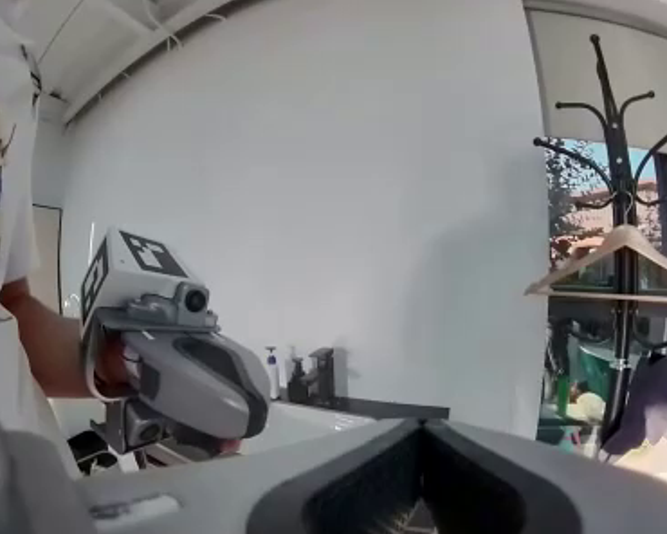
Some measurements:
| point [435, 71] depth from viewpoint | 808 millimetres |
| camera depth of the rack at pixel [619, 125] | 351 millimetres |
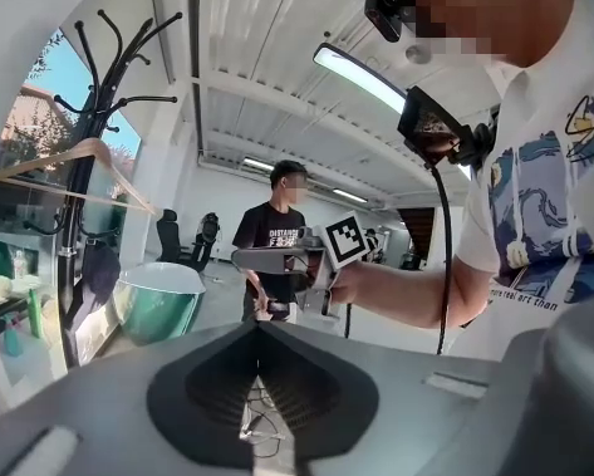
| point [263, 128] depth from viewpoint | 2931 millimetres |
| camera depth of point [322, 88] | 1831 millimetres |
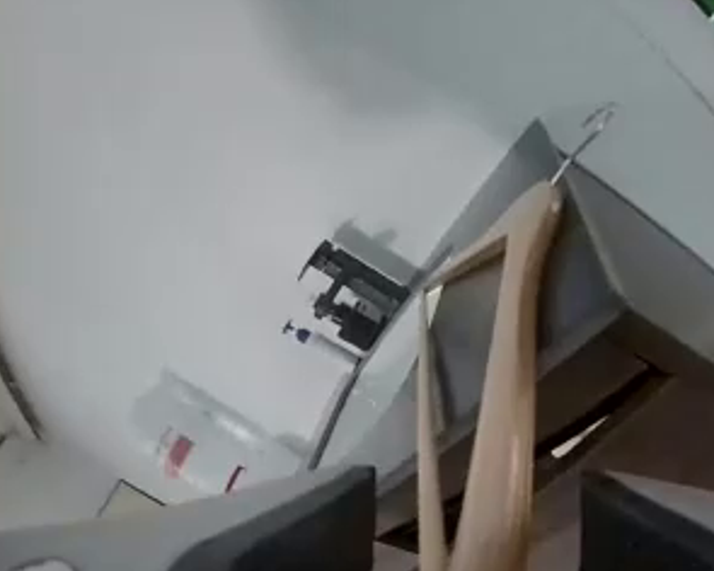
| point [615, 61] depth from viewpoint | 379 millimetres |
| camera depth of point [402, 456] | 238 millimetres |
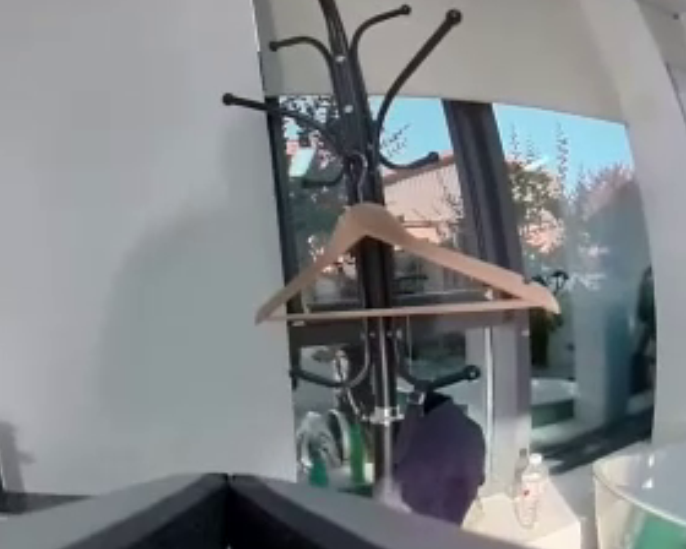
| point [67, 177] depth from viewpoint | 640 millimetres |
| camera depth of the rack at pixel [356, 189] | 554 millimetres |
